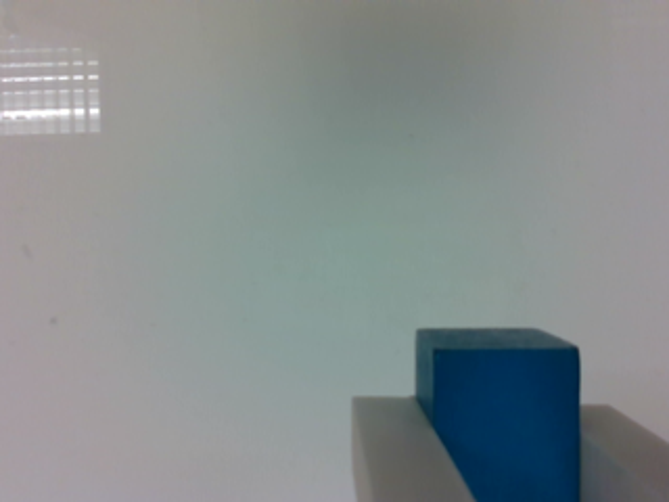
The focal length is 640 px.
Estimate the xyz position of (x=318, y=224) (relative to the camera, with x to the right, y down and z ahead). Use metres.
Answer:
(-0.007, -0.010, 0.268)

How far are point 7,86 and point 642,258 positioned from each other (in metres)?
0.272

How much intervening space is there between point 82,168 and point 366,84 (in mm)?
123

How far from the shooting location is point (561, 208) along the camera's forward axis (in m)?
0.267

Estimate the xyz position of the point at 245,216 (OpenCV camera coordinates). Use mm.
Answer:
(-38, -14, 268)

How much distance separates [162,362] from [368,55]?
15.4 cm

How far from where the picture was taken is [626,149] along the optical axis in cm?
26.6

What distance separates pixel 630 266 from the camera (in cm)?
26.8

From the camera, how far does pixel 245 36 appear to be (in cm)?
26.6

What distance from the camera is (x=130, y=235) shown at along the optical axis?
26.9cm

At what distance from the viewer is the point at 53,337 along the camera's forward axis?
27.0cm

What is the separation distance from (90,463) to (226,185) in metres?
0.130

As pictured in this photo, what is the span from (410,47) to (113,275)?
0.155 metres

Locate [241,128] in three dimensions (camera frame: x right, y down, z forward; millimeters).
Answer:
(-39, -50, 267)

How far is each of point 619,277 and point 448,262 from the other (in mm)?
71

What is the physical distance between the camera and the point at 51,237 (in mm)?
269

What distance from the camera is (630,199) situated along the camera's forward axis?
0.876 feet

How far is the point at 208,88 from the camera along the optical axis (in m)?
0.267
